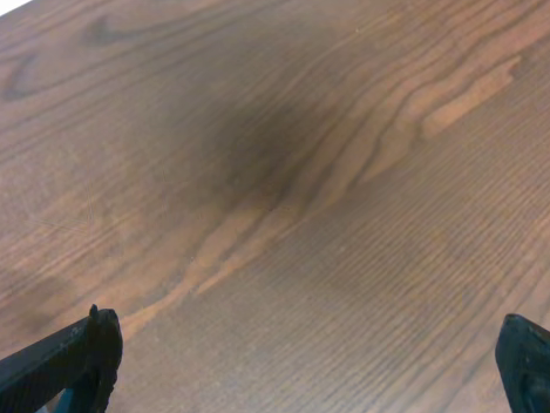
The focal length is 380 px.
Question: Tell me the distance from the viewpoint to the spot at x=48, y=356. Report lengths in inches. Round it. Write numbers in words.
Answer: Three inches.

Question: How far from the spot at x=175, y=256 is the spot at x=504, y=97, in inches? Round it. Write numbers in words.
Answer: Twelve inches.

Question: Depth of the spot at x=509, y=130 from the viewer, in inches? Round it. Write numbers in words.
Answer: Twelve inches.

